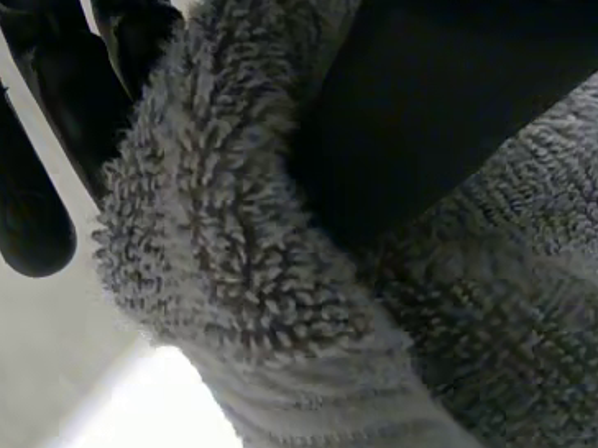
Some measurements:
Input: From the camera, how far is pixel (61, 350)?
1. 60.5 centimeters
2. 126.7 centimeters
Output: 1. 60.5 centimeters
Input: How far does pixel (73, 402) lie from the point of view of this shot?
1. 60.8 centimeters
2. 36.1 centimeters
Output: 1. 60.8 centimeters
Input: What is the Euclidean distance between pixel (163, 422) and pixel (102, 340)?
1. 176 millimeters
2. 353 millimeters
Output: 1. 176 millimeters
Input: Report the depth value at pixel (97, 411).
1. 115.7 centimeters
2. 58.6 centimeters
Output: 2. 58.6 centimeters
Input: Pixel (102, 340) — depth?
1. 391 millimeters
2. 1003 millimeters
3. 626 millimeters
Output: 3. 626 millimeters
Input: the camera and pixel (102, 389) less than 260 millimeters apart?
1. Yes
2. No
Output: 2. No
